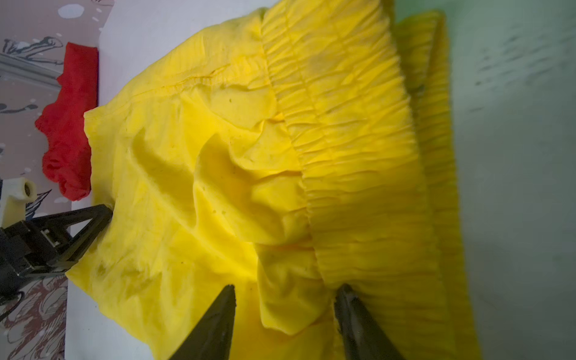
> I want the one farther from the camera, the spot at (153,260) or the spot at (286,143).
the spot at (153,260)
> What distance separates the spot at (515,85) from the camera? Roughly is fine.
about 8 centimeters
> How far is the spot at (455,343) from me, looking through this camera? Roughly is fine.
about 8 centimeters
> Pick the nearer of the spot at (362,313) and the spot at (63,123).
the spot at (362,313)
